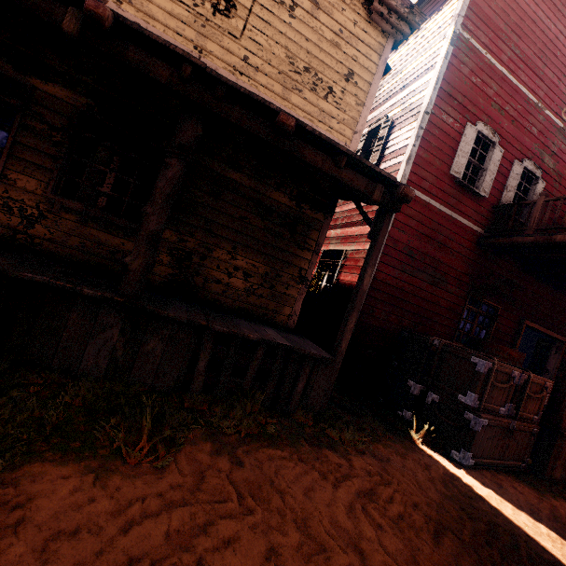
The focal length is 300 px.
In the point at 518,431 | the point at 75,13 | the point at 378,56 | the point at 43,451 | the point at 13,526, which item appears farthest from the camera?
the point at 378,56

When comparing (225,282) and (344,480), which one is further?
(225,282)

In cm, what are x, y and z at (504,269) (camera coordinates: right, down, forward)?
(645, -40, 854)

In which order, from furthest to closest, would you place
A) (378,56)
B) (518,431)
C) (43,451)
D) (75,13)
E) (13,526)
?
(378,56) → (518,431) → (75,13) → (43,451) → (13,526)

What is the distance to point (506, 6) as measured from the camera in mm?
7603

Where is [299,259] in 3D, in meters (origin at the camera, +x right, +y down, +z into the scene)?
(0.36, -0.48, 6.28)

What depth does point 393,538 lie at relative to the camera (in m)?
2.58

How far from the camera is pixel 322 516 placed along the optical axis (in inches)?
100

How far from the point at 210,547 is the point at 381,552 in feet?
4.58

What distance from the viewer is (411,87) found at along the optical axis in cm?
795

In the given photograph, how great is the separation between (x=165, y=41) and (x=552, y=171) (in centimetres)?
1091

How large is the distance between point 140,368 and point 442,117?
841cm

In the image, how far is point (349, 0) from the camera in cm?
608

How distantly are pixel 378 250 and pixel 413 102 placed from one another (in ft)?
17.6

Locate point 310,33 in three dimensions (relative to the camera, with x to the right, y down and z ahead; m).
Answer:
(0.53, -4.87, 5.89)

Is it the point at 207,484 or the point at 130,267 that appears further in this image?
the point at 130,267

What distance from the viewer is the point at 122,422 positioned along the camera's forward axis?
2817mm

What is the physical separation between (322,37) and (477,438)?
789cm

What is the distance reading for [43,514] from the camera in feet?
5.89

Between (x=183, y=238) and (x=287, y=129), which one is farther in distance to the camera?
(x=183, y=238)

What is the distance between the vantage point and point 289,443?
3593mm

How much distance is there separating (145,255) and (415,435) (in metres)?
5.21

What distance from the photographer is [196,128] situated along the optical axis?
3.70 meters
